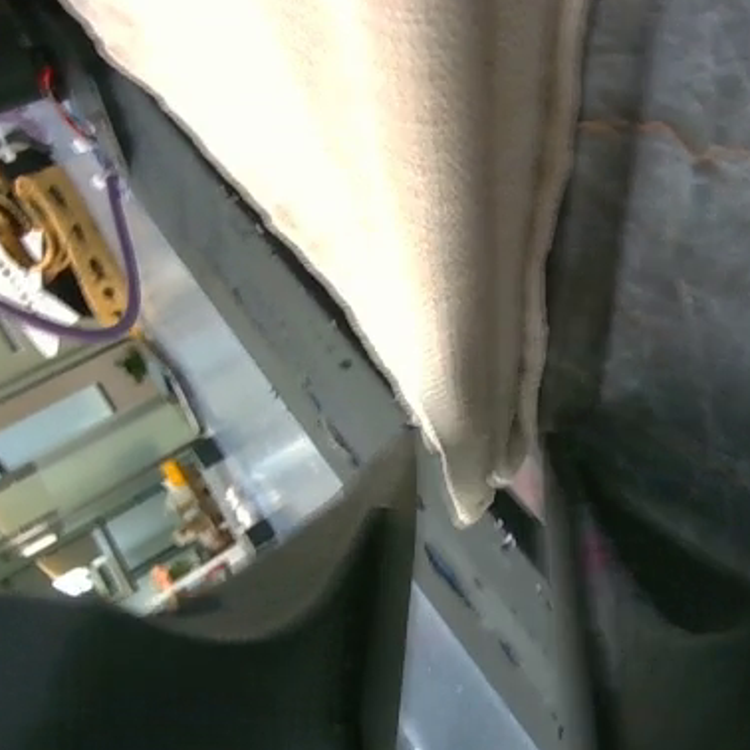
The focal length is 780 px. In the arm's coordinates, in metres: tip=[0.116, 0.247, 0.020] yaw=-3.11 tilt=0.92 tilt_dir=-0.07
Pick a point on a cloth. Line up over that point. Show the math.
Cloth: at (435, 26)
Spot straight below the gripper: (480, 453)
Error right in the image ≈ -0.002 m
Error up in the image ≈ 0.082 m
Image right, in the arm's axes = (cos(yaw), sin(yaw)) = (cos(-3.11), sin(-3.11)) = (-1.000, -0.032)
Image up, in the arm's axes = (-sin(yaw), cos(yaw)) = (0.032, -1.000)
Move = error right × image right + error up × image up = -0.002 × (-1.000, -0.032) + 0.082 × (0.032, -1.000) = (0.005, -0.082) m
Target = tip + move = (0.116, 0.247) + (0.005, -0.082) = (0.121, 0.165) m
Distance to move = √(0.005² + (-0.082)²) = 0.082 m
Already lined up (within 0.02 m)? 0.082 ≥ 0.02, so no
